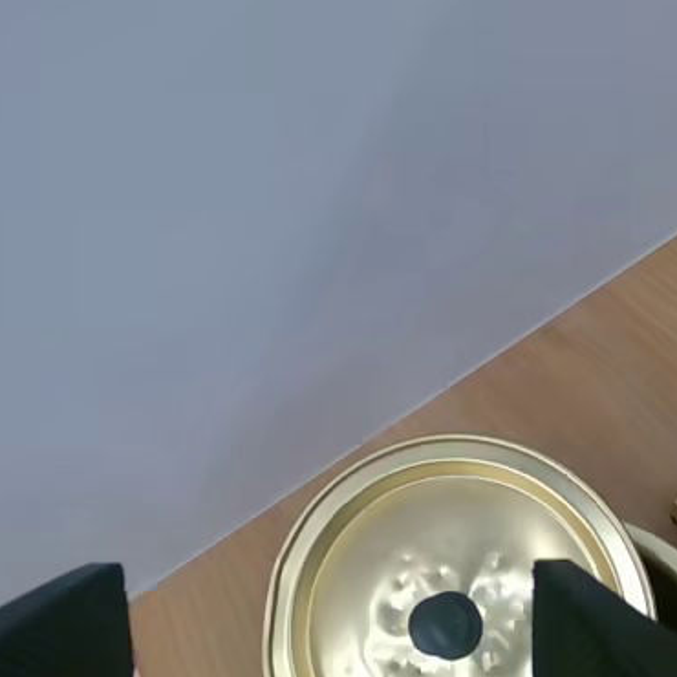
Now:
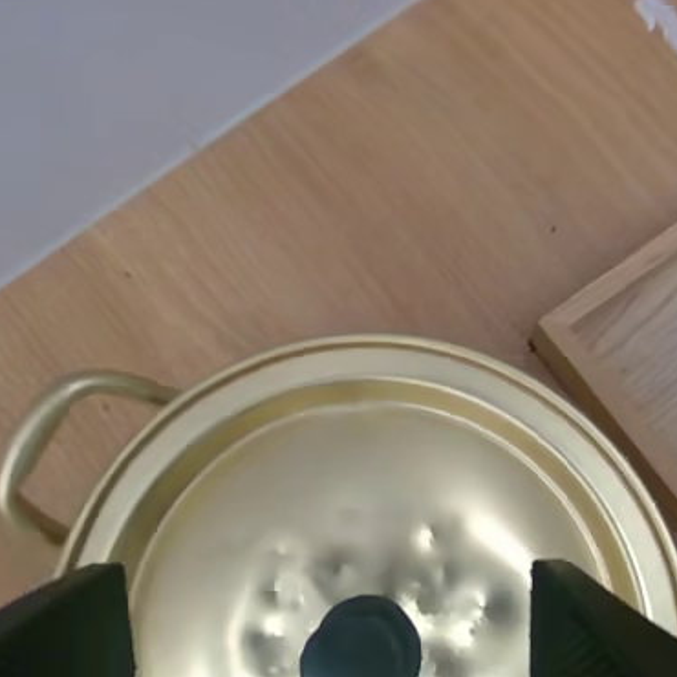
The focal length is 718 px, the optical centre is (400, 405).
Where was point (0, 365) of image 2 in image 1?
hidden
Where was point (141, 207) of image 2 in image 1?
[407, 426]
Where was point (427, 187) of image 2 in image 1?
[597, 412]
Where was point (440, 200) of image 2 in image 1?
[606, 421]
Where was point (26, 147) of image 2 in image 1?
[338, 389]
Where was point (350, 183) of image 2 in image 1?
[544, 410]
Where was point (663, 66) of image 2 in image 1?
out of view
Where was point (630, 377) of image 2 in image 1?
out of view
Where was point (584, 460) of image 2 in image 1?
out of view
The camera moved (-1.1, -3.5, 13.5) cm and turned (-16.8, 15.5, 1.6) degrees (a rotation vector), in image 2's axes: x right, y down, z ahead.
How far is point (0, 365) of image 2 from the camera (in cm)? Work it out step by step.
Same point in image 1: hidden, so can't triangulate
Depth ~ 28.5 cm
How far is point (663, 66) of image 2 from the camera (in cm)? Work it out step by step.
Same point in image 1: out of view, so can't triangulate
Depth ~ 29.0 cm
